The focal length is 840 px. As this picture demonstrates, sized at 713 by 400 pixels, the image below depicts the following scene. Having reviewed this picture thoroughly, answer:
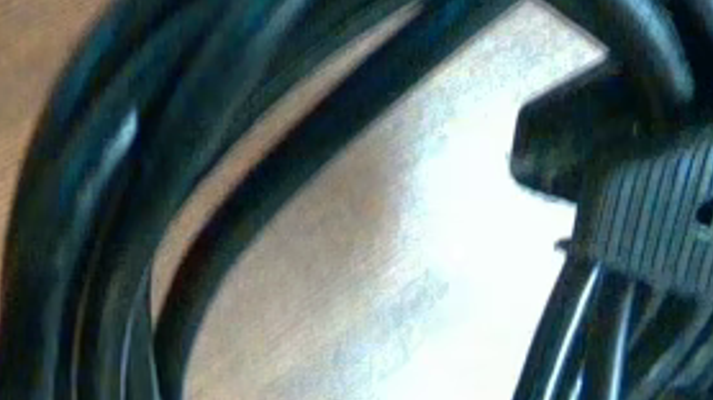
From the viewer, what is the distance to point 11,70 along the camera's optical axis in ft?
0.818

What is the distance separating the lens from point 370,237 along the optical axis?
0.309 m

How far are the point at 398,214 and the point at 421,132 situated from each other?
0.033m

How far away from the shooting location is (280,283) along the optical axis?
0.292 m

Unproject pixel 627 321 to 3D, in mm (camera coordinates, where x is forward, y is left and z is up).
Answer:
(122, -37, -17)

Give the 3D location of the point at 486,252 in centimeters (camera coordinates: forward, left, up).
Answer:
(33.3, -4.9, -2.0)

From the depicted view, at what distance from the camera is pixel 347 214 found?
0.999 feet

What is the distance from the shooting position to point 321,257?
30.0 centimetres

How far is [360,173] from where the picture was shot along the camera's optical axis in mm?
308

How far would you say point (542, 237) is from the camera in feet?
1.135

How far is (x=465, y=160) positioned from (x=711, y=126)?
218mm

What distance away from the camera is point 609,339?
0.397 feet

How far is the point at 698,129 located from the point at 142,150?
0.232ft

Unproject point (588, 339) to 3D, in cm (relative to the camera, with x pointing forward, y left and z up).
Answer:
(12.1, -3.2, -1.9)

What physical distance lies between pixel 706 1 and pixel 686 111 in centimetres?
1.5

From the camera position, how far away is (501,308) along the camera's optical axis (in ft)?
1.101

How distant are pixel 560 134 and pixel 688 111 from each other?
0.72 inches

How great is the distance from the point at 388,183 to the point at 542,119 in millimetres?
185
